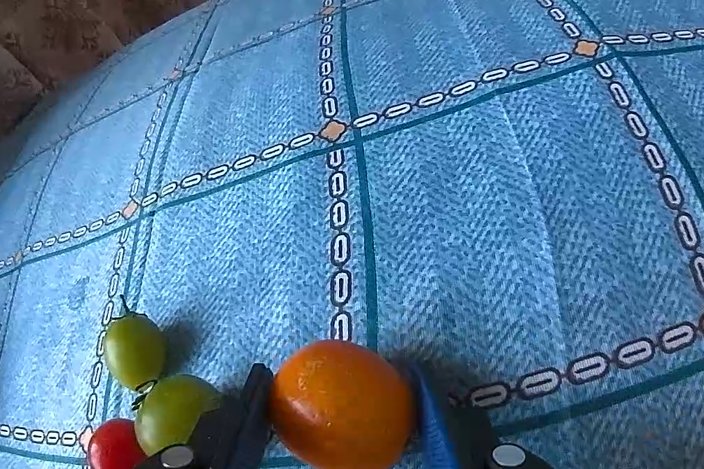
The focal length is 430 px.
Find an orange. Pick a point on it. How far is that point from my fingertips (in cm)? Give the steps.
Where the fingertips would meet: at (347, 384), depth ≈ 12.9 cm
Orange: at (340, 407), depth ≈ 10.2 cm
Ahead = object depth - fingertip depth = 10.2 - 12.9 = -2.7 cm
Right of the fingertips ≈ -0.2 cm
Down from the fingertips ≈ -0.2 cm
Straight-line distance = √(ahead² + right² + down²) = √((-2.7)² + (-0.2)² + (-0.2)²) = 2.7 cm
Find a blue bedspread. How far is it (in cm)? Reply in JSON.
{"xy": [543, 155], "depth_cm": 14.5}
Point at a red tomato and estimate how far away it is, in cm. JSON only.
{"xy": [115, 451], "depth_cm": 13.0}
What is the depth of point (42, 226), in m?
0.259
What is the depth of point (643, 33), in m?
0.149
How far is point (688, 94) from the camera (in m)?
0.128
